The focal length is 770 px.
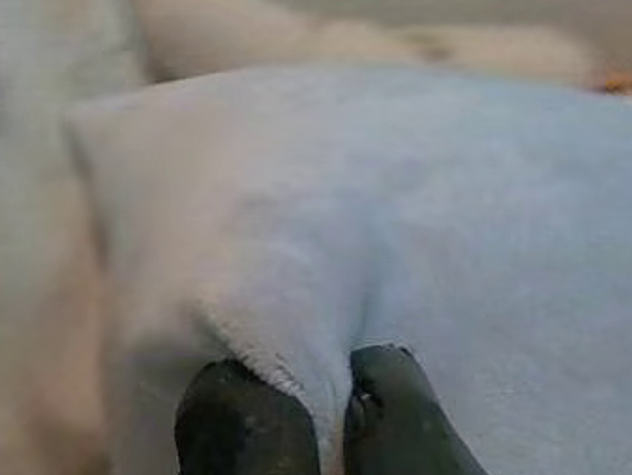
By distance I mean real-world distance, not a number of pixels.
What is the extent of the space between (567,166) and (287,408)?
0.111 metres

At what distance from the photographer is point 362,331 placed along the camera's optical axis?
0.104 metres

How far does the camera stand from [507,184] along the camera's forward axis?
15.6cm

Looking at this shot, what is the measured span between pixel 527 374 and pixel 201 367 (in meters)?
0.052

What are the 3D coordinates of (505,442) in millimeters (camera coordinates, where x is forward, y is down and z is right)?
(103, 27, 25)

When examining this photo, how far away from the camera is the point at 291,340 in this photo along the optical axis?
0.271ft

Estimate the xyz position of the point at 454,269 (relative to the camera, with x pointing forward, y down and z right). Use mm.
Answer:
(129, 6, 22)

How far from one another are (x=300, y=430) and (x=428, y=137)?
0.110m

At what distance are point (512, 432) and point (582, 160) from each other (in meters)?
0.083

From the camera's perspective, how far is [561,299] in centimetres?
12.9

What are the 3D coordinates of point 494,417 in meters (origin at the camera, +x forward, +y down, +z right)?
(0.106, 0.025, 0.024)

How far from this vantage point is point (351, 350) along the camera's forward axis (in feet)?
0.300

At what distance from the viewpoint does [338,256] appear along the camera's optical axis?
0.104 metres

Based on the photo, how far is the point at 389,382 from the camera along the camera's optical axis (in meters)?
0.083

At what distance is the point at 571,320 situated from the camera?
12.6cm

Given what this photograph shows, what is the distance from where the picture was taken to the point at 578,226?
0.147 m
